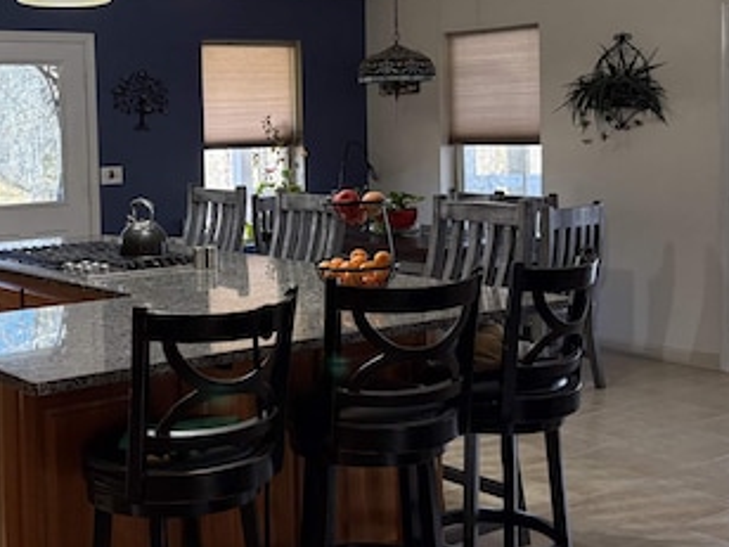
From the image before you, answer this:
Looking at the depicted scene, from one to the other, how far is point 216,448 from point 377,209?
62.5 inches

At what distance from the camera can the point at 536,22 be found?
725cm

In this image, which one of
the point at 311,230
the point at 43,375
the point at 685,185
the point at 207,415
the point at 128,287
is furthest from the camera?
the point at 685,185

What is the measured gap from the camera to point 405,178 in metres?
8.27

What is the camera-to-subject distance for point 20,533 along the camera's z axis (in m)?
2.61

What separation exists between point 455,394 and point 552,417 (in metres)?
0.38

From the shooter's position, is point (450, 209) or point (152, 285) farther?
point (450, 209)

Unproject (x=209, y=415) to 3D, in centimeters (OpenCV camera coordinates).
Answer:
(-40, 36, 293)

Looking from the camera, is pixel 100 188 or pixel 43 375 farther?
pixel 100 188

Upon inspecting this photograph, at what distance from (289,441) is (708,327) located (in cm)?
415

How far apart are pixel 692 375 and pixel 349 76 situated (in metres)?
3.28

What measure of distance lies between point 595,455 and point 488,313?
6.17 ft

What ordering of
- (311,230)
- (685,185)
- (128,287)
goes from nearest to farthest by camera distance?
(128,287) < (311,230) < (685,185)

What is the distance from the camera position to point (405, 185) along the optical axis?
8265 mm

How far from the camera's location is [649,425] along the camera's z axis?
18.0ft

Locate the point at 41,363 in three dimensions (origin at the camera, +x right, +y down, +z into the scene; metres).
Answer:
(-0.74, 0.21, 2.58)

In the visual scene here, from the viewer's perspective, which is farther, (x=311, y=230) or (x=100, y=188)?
(x=100, y=188)

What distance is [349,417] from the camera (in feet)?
9.10

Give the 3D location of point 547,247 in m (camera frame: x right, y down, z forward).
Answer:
(0.90, -0.14, 5.83)

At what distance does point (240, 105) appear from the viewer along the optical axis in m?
7.82

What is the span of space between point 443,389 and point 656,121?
4.31 m

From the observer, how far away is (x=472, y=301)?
2.79 m

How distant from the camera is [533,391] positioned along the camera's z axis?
3.12 metres
